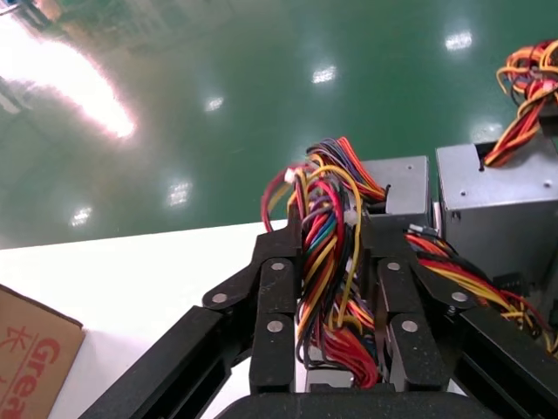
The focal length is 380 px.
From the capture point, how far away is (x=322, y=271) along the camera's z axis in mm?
134

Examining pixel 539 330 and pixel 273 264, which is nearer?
pixel 273 264

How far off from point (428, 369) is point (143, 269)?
0.44m

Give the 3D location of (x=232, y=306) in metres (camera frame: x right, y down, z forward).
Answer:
(-0.012, 0.025, 0.097)

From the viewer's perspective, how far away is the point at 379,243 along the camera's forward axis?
0.398 ft

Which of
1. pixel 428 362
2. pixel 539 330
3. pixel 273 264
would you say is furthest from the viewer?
pixel 539 330

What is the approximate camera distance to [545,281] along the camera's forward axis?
11.67 inches

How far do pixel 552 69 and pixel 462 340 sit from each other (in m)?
0.27

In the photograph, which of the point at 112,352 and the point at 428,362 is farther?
the point at 112,352

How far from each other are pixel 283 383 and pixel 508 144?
26.9 centimetres

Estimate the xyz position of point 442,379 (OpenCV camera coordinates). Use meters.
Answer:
(0.031, 0.032, 0.070)

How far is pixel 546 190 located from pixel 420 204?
8.3 centimetres

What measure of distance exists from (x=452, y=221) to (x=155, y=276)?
33.2 centimetres

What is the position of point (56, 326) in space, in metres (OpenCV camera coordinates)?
(-0.249, 0.131, 0.437)

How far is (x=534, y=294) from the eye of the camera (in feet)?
1.00

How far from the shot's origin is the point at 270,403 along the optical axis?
6.1cm

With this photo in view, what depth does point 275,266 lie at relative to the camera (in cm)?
11.1

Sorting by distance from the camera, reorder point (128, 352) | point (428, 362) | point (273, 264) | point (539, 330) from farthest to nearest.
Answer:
1. point (128, 352)
2. point (539, 330)
3. point (273, 264)
4. point (428, 362)

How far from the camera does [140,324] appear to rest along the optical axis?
0.42m

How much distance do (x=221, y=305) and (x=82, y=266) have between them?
0.48 metres

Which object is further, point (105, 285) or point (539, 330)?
point (105, 285)

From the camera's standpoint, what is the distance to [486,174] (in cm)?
27.3

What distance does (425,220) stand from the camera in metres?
0.28
